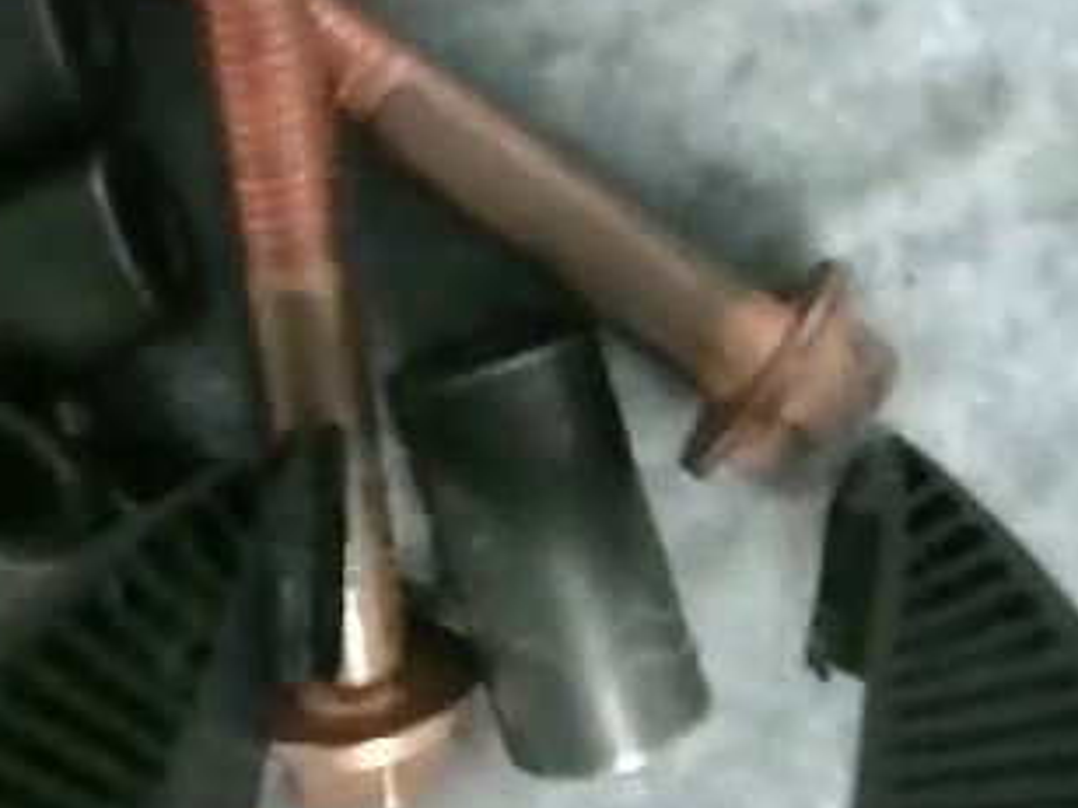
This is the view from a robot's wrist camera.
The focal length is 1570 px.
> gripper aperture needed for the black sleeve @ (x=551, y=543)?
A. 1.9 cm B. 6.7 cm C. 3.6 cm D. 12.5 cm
A. 1.9 cm
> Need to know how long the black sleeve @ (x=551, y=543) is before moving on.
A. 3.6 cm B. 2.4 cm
A. 3.6 cm
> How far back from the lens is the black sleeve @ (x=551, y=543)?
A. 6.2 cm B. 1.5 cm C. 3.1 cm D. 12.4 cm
D. 12.4 cm
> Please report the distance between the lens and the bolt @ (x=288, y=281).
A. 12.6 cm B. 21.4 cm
A. 12.6 cm
